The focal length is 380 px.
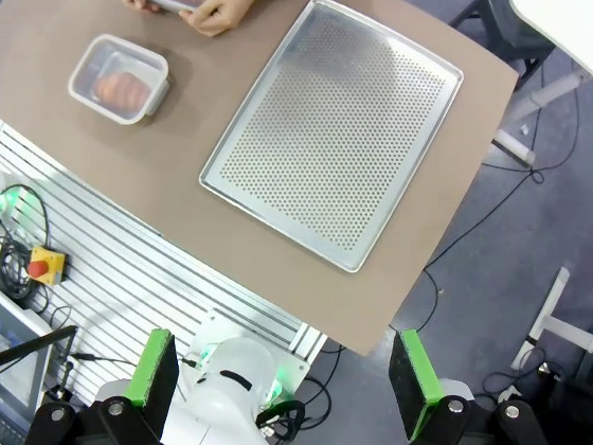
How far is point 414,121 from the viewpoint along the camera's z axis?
0.622 m

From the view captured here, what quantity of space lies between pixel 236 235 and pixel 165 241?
23.1 centimetres

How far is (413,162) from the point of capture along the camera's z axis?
2.032 feet

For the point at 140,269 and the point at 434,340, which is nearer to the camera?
the point at 140,269

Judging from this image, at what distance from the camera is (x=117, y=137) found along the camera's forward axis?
0.653 metres

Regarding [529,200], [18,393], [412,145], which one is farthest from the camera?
[529,200]

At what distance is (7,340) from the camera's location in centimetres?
75.1

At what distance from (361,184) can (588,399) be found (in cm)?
153.3

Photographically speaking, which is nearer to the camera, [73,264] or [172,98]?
[172,98]

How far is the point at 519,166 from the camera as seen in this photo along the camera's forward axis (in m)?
1.453

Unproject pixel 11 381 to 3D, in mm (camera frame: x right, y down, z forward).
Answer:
(-743, 415, 748)

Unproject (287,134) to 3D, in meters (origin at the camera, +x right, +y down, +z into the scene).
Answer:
(-0.015, -0.148, 0.634)

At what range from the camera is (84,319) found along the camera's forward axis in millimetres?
799

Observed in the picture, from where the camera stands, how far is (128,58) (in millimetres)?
647

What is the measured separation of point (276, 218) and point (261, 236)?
0.040 m

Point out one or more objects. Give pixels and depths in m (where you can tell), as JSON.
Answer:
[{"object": "perforated rectangular metal tray", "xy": [331, 129], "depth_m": 0.630}, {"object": "clear rectangular plastic container", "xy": [120, 77]}]

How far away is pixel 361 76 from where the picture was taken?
62.8cm

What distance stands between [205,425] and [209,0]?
2.132 ft
